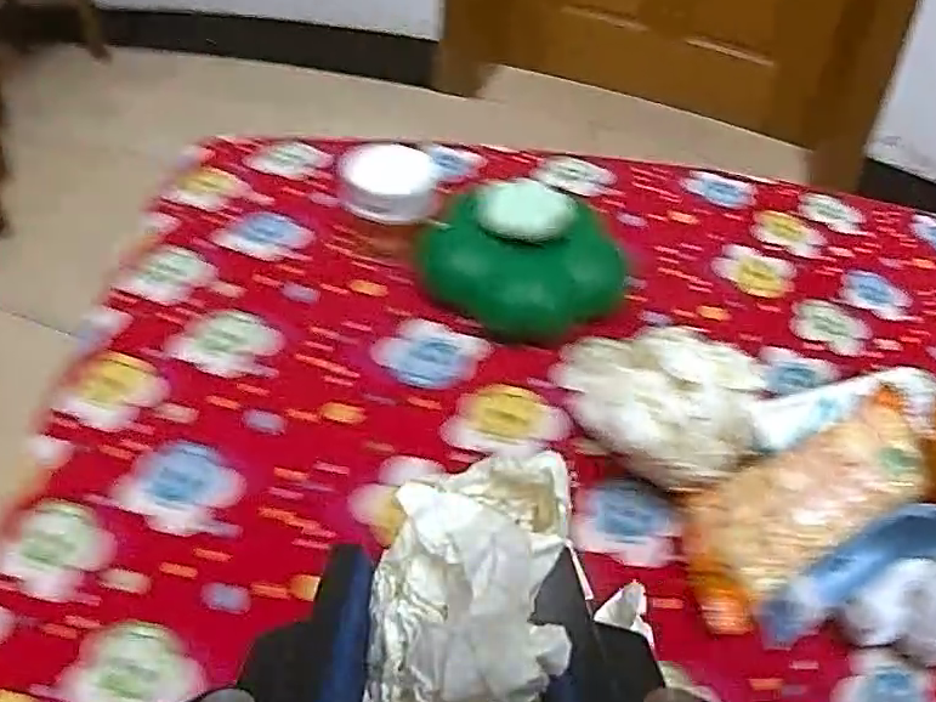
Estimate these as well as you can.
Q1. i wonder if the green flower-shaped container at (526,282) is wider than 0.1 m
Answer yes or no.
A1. No.

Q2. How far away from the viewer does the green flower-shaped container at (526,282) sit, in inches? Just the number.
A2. 12.1

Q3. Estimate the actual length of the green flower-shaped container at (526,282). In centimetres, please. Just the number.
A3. 9.1

